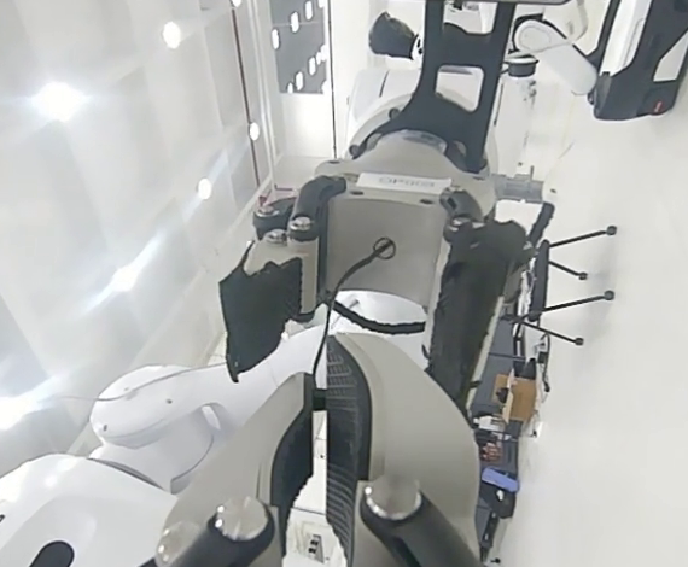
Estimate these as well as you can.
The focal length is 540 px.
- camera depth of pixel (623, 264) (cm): 312
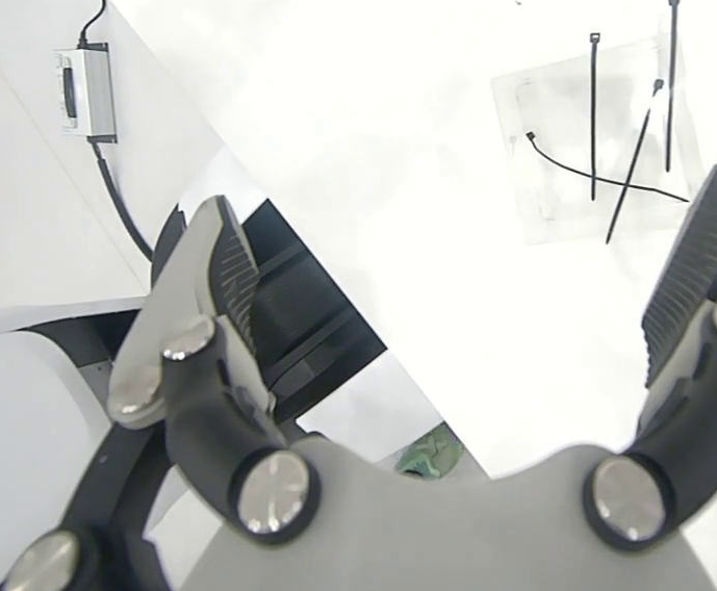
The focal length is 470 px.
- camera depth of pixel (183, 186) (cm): 143
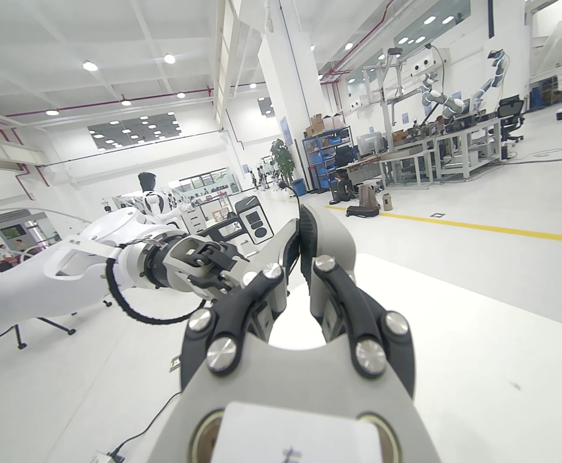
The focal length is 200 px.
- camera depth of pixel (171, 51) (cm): 515
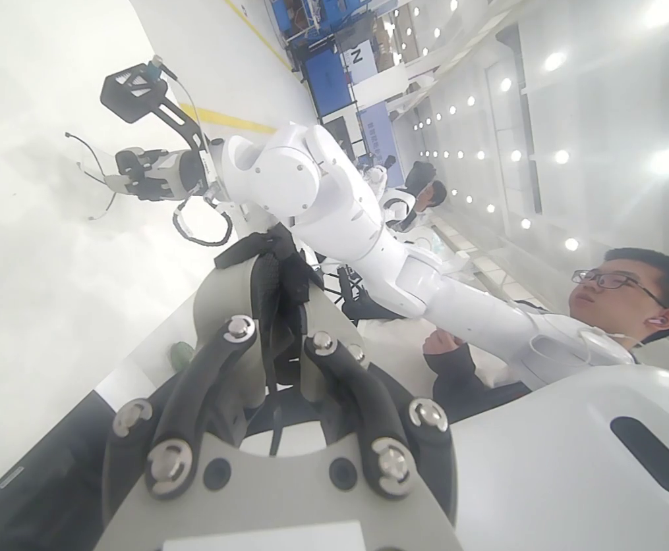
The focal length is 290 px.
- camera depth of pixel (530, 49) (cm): 486
